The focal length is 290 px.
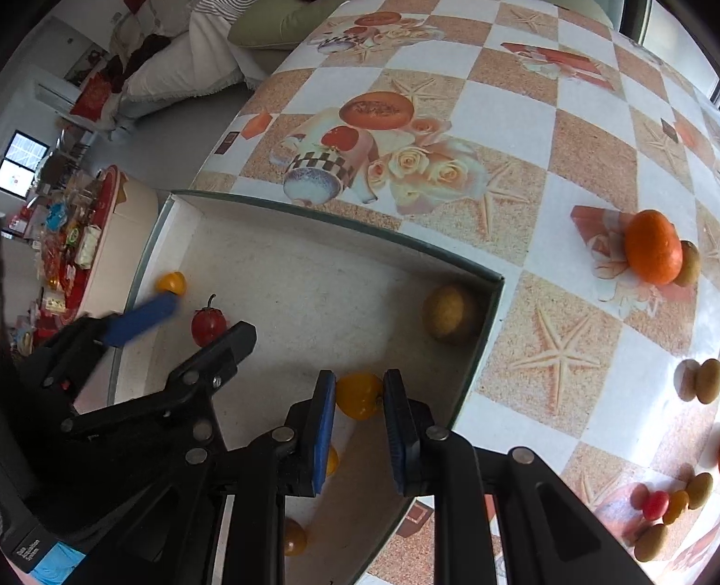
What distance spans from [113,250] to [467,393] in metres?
1.174

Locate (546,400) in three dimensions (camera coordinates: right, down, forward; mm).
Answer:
(88, 49, 107)

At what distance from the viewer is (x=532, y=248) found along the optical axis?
0.404 ft

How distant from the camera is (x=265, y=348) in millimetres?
149

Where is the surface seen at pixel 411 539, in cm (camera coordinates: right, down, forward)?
(2.8, 12.9, 10.8)

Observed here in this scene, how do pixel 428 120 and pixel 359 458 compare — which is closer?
pixel 359 458

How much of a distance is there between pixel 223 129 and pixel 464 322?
56.64 inches

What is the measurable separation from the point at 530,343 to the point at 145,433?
16.1cm

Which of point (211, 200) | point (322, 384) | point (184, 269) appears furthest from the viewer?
point (184, 269)

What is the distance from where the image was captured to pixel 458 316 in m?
0.103

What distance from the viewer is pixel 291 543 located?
103mm

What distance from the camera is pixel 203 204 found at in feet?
0.546

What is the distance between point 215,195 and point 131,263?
1.082 meters

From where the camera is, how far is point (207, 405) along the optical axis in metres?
0.090

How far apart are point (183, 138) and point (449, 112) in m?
1.653

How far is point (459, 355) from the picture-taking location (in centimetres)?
12.1

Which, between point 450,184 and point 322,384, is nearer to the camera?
point 322,384

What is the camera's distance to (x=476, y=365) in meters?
0.090

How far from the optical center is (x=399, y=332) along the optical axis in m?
0.132

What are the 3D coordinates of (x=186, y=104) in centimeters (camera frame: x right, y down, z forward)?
(-112.9, -125.9, 132.8)

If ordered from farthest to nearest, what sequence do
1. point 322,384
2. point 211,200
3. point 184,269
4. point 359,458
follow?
point 184,269 → point 211,200 → point 359,458 → point 322,384

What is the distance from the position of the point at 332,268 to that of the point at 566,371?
13.0 centimetres

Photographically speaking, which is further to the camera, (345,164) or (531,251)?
(345,164)
